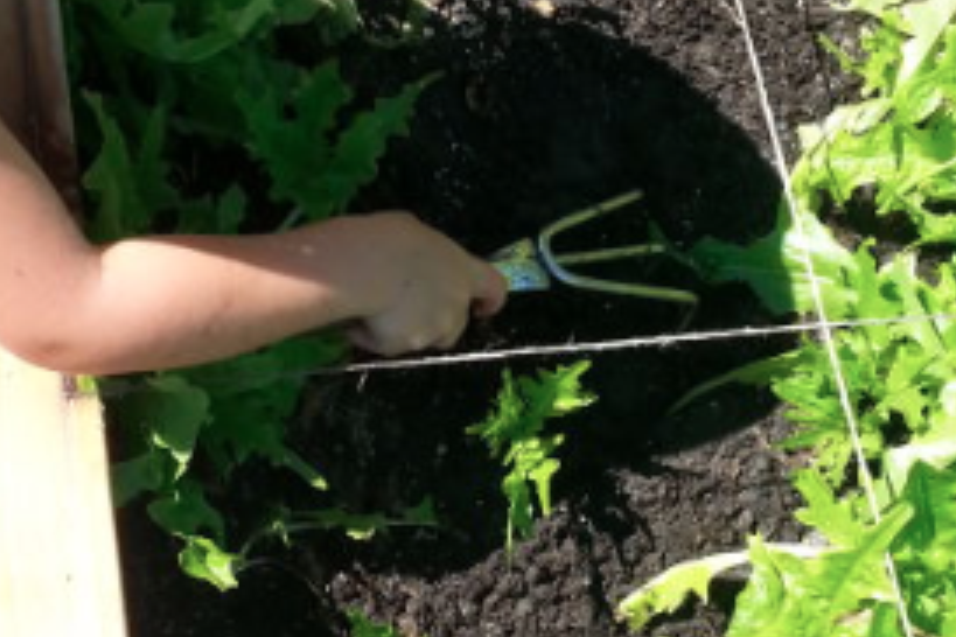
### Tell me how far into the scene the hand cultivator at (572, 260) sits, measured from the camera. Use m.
1.71 metres

